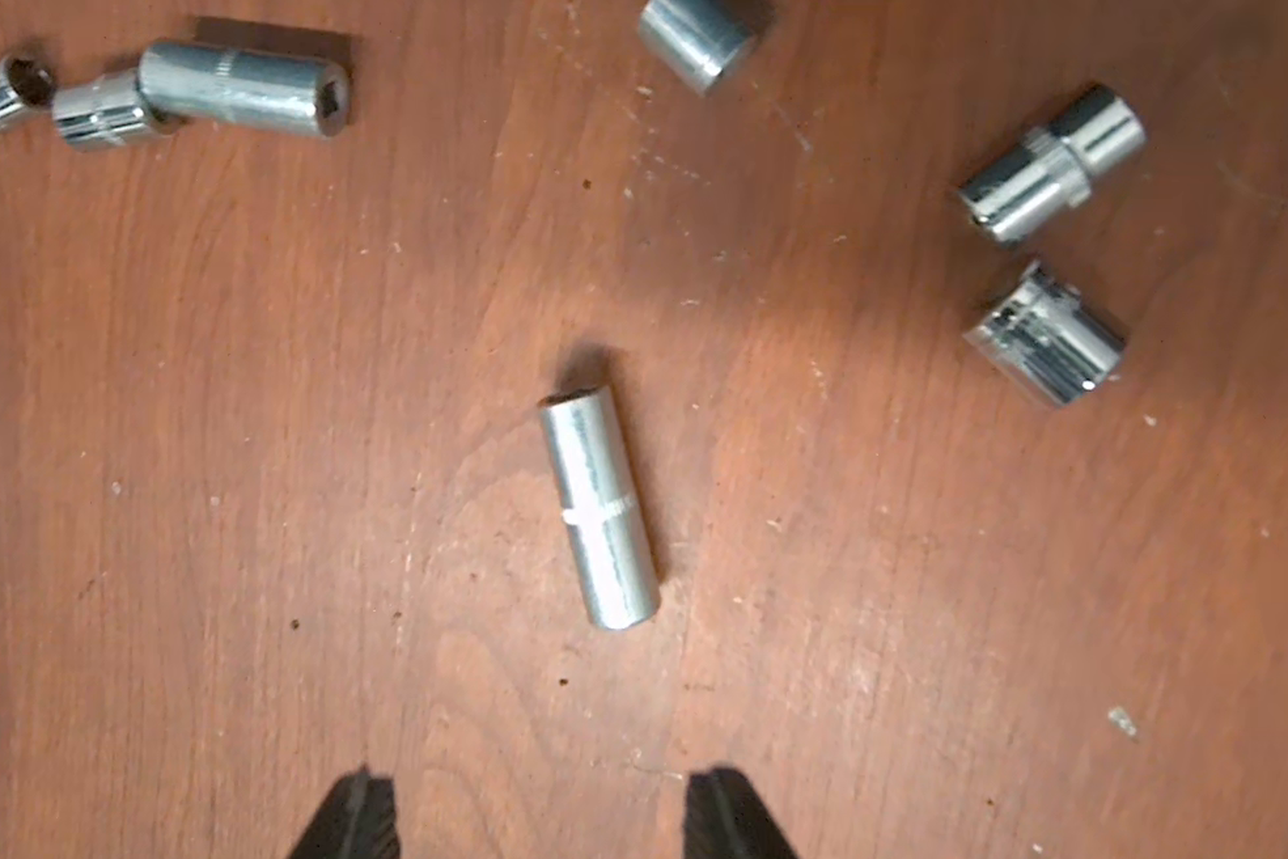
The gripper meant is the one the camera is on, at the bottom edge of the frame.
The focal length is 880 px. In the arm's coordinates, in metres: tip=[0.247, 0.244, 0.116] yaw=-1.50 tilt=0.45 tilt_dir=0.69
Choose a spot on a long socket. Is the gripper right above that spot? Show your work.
Long socket: pixel (598, 512)
Spot straight below the gripper: (692, 530)
Gap right in the picture: about -0.019 m
Gap up in the picture: about 0.005 m
Picture right, in the arm's axes = (cos(yaw), sin(yaw)) = (cos(-1.50), sin(-1.50)) = (0.071, -0.997)
Picture up, in the arm's axes = (-sin(yaw), cos(yaw)) = (0.997, 0.071)
Move = gap right * picture right + gap up * picture up = -0.019 * (0.071, -0.997) + 0.005 * (0.997, 0.071) = (0.004, 0.019) m
New position = tip + move = (0.247, 0.244) + (0.004, 0.019) = (0.251, 0.263) m
Length of the move = sqrt(0.004^2 + 0.019^2) = 0.019 m
Lined up (within 0.02 m)? 0.019 < 0.02, so yes
